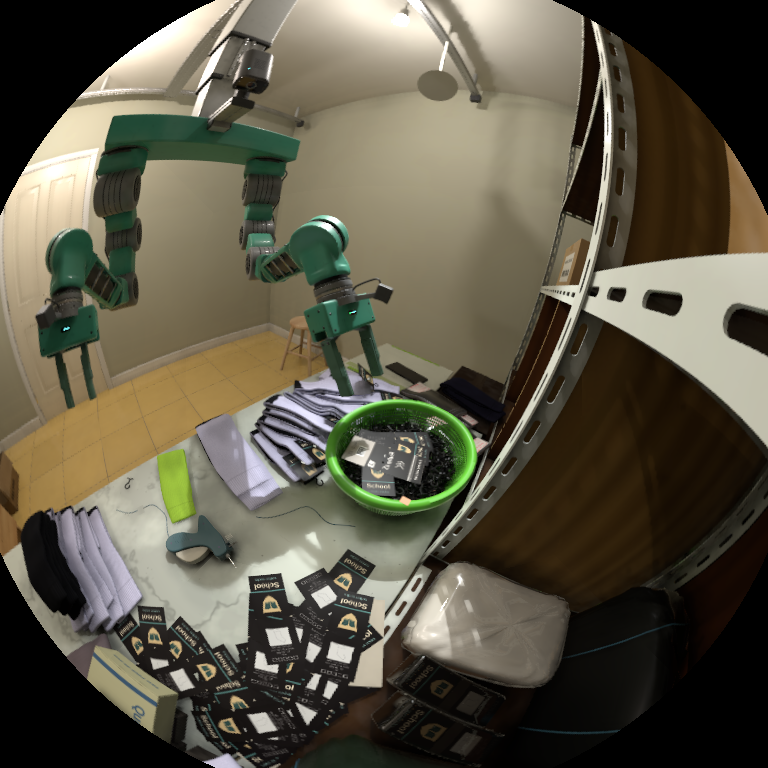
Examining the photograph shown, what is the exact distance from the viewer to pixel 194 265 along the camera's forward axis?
166.8 cm

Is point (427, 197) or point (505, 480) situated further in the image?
point (427, 197)

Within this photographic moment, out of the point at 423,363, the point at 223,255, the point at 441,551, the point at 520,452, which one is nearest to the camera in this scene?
the point at 520,452

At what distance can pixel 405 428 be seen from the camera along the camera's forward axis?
51.9 centimetres

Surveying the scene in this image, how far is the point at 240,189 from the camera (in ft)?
5.33

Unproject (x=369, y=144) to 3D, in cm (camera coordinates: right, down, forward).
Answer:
(-11.7, -193.5, 138.8)

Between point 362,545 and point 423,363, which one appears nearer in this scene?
point 362,545

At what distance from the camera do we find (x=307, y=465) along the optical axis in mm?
437

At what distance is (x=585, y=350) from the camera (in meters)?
0.15

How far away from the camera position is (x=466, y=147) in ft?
3.60

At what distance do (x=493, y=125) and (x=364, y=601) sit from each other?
2.25 metres

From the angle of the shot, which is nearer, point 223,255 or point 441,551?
point 441,551

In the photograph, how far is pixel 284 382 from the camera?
197.2cm

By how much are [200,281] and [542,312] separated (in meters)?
2.60

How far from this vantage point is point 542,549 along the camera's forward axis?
260mm

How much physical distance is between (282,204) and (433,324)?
2.07m

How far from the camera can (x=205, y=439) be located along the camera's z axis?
0.43 meters

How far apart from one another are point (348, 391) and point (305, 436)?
0.17 meters

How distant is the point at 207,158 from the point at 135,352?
2024mm

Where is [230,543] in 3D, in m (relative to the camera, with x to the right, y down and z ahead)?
(-0.227, 0.236, 0.273)

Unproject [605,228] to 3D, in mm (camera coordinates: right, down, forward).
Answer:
(165, -116, 110)

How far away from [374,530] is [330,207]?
2335mm

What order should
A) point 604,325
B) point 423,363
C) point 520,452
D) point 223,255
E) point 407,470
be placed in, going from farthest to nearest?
point 223,255
point 423,363
point 407,470
point 520,452
point 604,325
